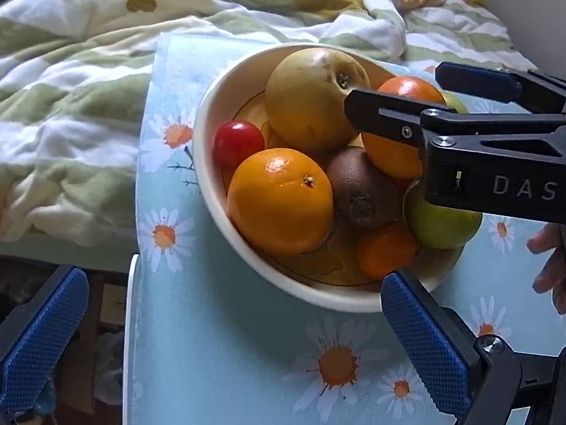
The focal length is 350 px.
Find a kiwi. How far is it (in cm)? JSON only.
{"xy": [362, 184], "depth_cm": 18.3}
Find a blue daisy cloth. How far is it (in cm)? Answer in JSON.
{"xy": [268, 417], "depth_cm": 16.0}
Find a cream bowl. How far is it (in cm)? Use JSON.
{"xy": [204, 116], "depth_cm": 20.9}
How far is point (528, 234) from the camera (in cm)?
25.0
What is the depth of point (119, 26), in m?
0.552
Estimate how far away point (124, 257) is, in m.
0.433
